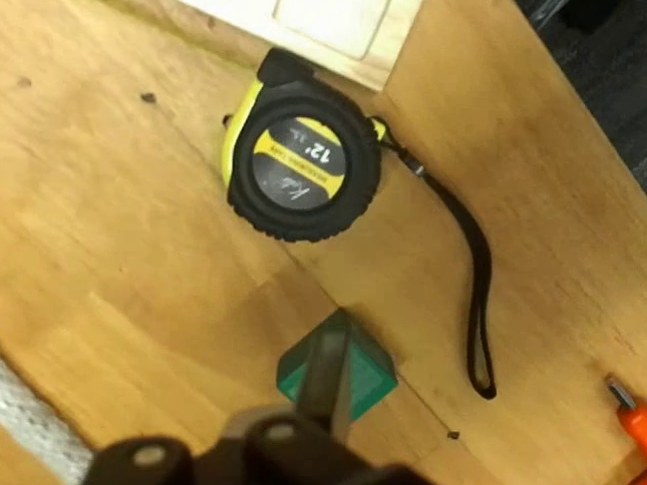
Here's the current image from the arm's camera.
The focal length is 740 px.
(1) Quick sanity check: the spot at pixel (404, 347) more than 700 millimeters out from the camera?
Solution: no
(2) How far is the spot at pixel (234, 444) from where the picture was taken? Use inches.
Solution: 4.7 inches.
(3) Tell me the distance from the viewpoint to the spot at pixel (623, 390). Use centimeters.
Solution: Close to 34.0 centimeters.
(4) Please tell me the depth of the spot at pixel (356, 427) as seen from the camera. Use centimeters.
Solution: 35.2 centimeters.
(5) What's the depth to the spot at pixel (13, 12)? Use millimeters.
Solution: Looks like 299 millimeters.
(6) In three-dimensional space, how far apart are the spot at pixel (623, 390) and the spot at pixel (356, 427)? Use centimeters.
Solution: 13.0 centimeters
